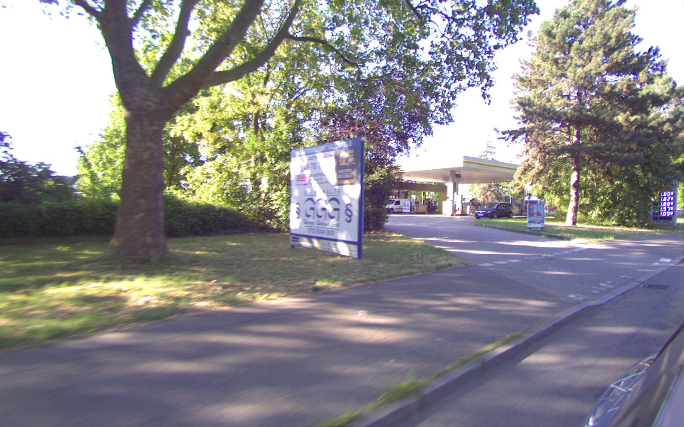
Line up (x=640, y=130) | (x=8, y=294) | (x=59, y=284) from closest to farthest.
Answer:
(x=8, y=294) → (x=59, y=284) → (x=640, y=130)

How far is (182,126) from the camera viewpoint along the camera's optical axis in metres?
16.6

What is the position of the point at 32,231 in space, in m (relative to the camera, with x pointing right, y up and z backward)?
(-9.72, -0.67, -11.30)

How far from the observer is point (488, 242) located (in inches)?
539

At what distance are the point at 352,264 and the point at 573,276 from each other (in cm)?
495

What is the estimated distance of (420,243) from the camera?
11.8 m

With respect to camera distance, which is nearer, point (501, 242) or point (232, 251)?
point (232, 251)

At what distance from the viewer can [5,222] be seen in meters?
10.9

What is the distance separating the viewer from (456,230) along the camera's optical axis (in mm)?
18394

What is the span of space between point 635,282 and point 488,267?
2952 mm

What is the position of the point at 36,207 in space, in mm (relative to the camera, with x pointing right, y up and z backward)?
(-9816, 62, -11527)

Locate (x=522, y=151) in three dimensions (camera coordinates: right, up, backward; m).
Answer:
(13.28, 4.03, -25.42)

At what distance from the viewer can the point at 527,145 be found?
2529cm

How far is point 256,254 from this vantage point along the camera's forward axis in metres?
9.59

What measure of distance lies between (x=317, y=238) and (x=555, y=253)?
25.1 feet

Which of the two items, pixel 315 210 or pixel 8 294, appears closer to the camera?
pixel 8 294

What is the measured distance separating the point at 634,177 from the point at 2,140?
1425 inches

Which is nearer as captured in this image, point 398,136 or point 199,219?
point 199,219

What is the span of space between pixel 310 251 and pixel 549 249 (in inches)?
328

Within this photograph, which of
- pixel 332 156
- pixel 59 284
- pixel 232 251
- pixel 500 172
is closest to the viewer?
pixel 59 284

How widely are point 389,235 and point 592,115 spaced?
50.1ft

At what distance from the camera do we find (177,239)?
12833 millimetres

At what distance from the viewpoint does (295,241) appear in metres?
10.6
